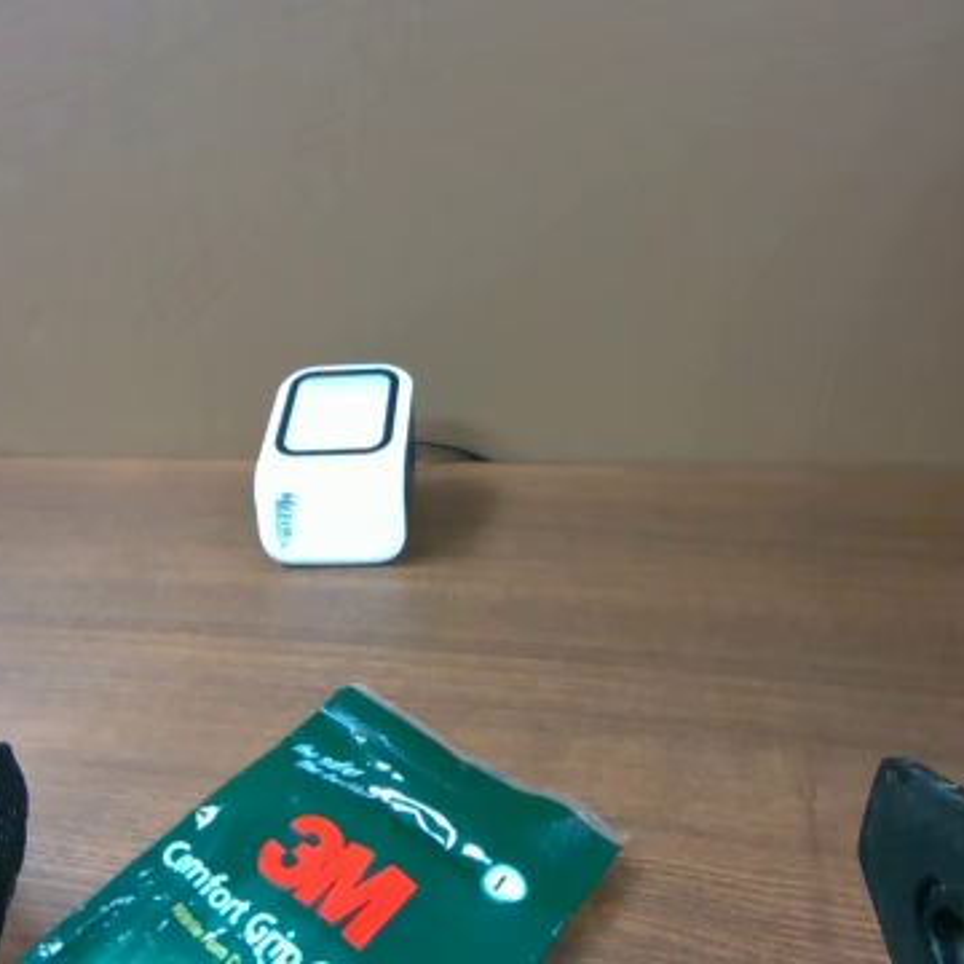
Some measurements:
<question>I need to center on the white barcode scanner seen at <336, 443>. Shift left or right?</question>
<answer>The white barcode scanner seen at <336, 443>? left.</answer>
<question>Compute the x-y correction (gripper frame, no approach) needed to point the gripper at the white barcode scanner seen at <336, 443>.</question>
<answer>Shift 6.8 cm to the left and 12.7 cm down.</answer>
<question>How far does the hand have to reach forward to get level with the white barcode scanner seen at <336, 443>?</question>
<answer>That'd be 41.3 cm.</answer>
